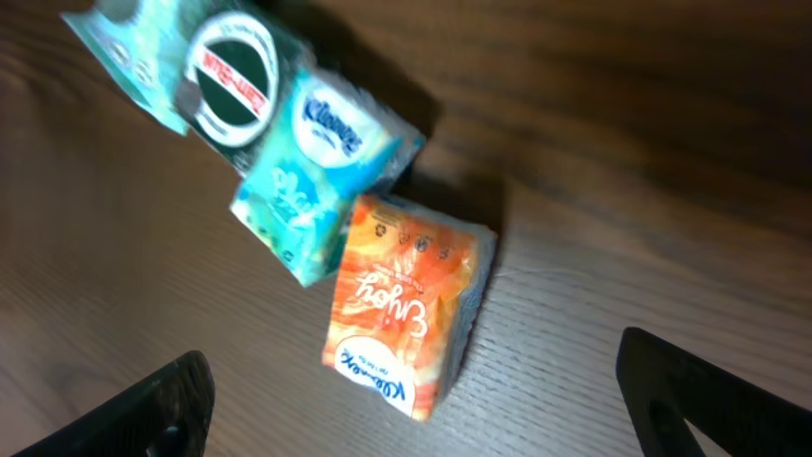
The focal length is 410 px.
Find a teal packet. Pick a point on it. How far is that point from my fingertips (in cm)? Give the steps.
Where the fingertips would meet: at (401, 377), depth ≈ 9.5 cm
Teal packet: at (339, 147), depth ≈ 15.1 cm
Ahead = object depth − fingertip depth = 15.1 − 9.5 = 5.6 cm
Right of the fingertips ≈ -2.3 cm
Down from the fingertips ≈ -6.4 cm
Distance = √(ahead² + right² + down²) = √(5.6² + (-2.3)² + (-6.4)²) = 8.8 cm
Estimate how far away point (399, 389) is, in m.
0.150
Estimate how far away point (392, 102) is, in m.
0.173
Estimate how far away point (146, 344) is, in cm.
26.5
